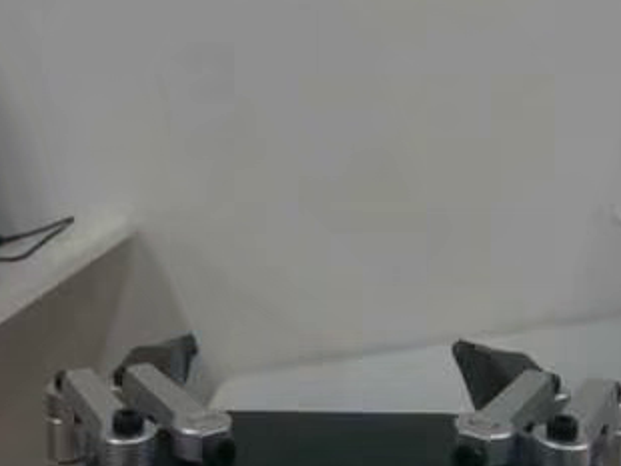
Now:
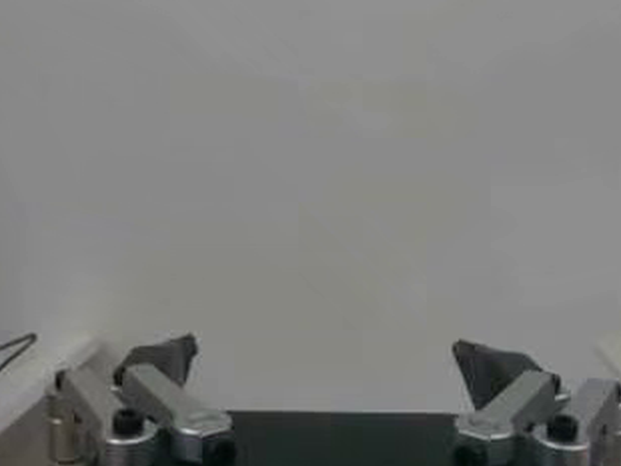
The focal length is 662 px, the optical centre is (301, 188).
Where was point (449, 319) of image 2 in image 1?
[475, 208]
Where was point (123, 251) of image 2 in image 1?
[157, 137]
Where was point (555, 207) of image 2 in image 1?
[588, 98]
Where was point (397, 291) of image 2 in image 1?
[424, 180]
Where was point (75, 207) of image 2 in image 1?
[111, 93]
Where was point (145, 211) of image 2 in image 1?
[178, 98]
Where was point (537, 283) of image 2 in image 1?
[565, 174]
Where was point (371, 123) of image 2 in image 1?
[404, 10]
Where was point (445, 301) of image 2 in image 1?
[472, 190]
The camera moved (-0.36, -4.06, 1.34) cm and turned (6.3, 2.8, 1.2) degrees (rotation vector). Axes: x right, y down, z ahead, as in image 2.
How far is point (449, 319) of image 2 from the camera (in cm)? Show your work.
Match in image 1: (475, 208)
Lens distortion: small
Corrected for the turn = (475, 208) rotated by (-6.3, -2.8, -1.2) degrees = (443, 277)
Parallax in y = 277 - 319 = -42 px
Pixels from centre = 277 - 188 = 89 px
Depth = (focal length × move down - pixels from centre × move ahead) / parallax = (662 × (-4.06) - 89 × 1.34) / (-42) = (-2687.72 - 119.26) / (-42) = -2806.98 / (-42) = 66.8 cm
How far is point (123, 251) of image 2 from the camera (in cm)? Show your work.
Match in image 1: (157, 137)
Lens distortion: small
Corrected for the turn = (157, 137) rotated by (-6.3, -2.8, -1.2) degrees = (123, 213)
Parallax in y = 213 - 251 = -38 px
Pixels from centre = 213 - 188 = 25 px
Depth = (focal length × move down - pixels from centre × move ahead) / parallax = (662 × (-4.06) - 25 × 1.34) / (-38) = (-2687.72 - 33.5) / (-38) = -2721.22 / (-38) = 71.6 cm
